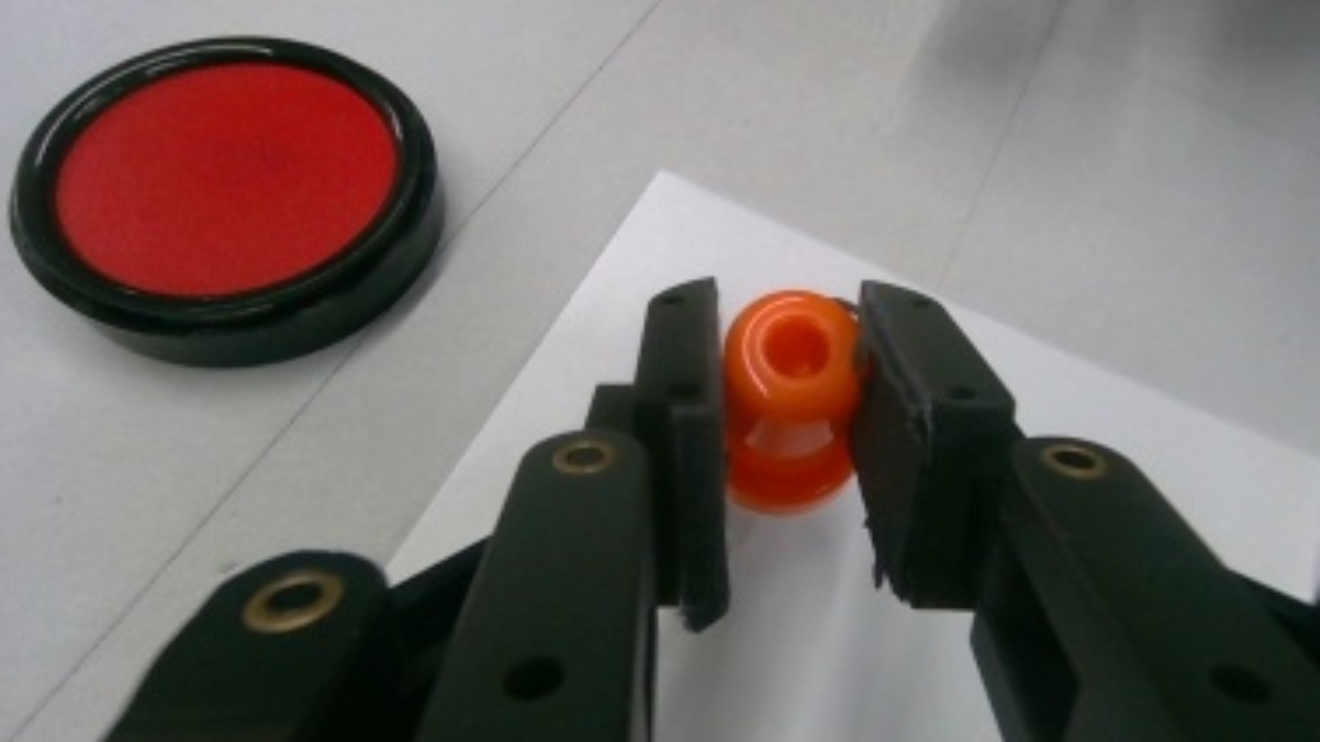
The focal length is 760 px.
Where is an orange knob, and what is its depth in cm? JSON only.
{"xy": [793, 334], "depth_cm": 9.8}
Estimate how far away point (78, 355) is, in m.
0.130
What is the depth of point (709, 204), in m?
0.163
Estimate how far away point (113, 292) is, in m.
0.122
